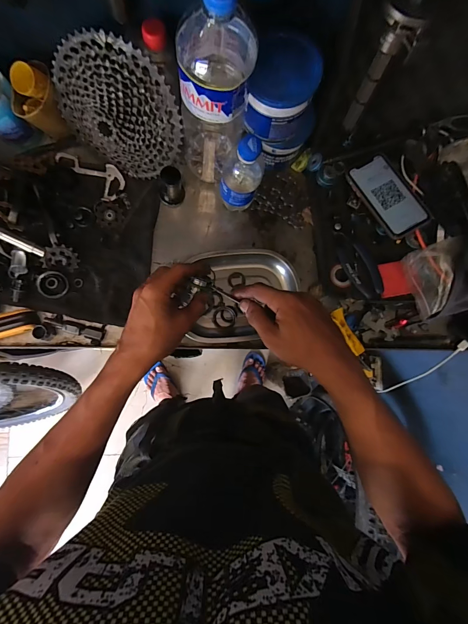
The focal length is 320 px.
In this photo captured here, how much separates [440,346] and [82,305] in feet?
2.135

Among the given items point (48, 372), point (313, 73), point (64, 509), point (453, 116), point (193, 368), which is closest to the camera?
point (64, 509)

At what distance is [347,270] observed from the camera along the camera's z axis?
526mm

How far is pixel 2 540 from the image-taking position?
0.297 m

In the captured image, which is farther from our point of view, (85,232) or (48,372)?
(48,372)

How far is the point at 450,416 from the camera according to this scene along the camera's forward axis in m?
0.787

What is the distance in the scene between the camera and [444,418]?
2.641 ft

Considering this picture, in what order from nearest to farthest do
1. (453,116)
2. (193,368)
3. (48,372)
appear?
(453,116) → (48,372) → (193,368)

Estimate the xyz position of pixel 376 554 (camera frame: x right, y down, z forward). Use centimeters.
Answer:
(11.0, 18.7, 24.4)

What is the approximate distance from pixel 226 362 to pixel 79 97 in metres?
1.084

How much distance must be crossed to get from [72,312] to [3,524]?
30.6 centimetres

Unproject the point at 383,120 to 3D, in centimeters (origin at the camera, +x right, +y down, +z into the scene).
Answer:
(24.8, -31.6, 52.5)

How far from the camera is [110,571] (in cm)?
21.0

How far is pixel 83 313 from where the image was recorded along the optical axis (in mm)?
530

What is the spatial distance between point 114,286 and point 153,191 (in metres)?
0.182

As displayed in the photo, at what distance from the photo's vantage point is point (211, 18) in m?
0.296

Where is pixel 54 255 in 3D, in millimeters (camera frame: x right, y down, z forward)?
(-287, -90, 506)

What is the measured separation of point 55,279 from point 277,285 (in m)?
0.373

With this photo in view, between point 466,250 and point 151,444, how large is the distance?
57.0 cm

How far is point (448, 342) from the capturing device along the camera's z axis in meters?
0.577

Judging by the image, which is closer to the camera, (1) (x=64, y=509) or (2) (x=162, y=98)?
(1) (x=64, y=509)

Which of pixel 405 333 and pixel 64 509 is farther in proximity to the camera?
pixel 405 333

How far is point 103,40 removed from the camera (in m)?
0.402
